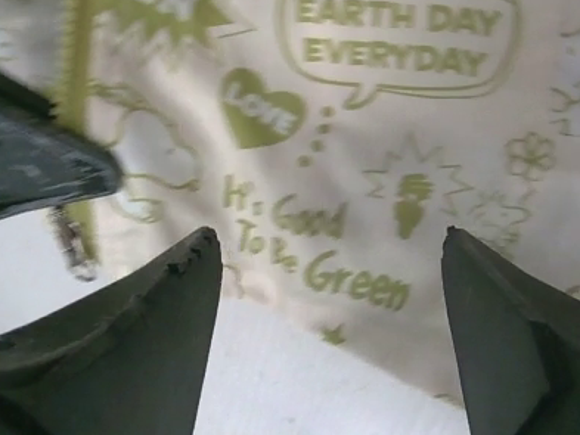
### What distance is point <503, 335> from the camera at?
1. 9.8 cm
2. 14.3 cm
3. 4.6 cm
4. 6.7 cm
1. 9.8 cm

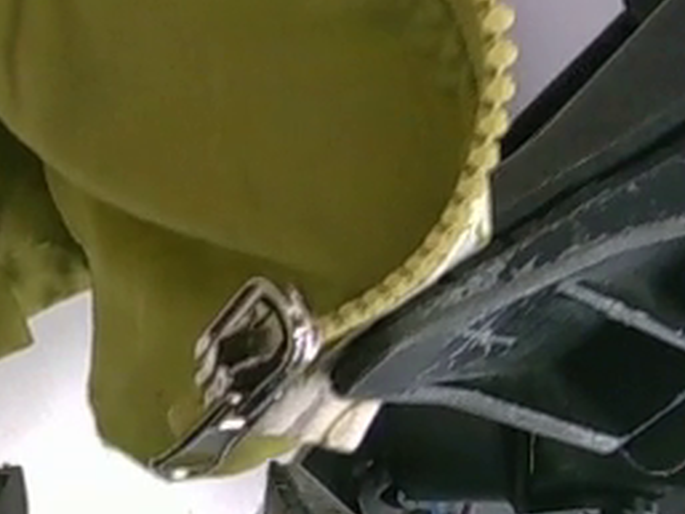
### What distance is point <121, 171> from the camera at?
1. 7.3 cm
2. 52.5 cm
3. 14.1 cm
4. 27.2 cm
3. 14.1 cm

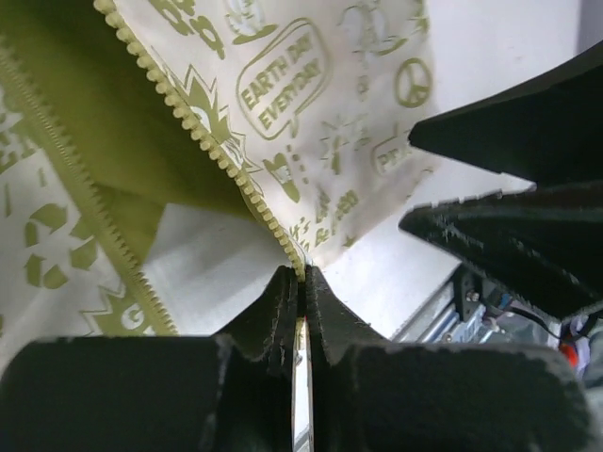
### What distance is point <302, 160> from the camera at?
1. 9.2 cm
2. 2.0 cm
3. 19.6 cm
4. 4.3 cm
3. 19.6 cm

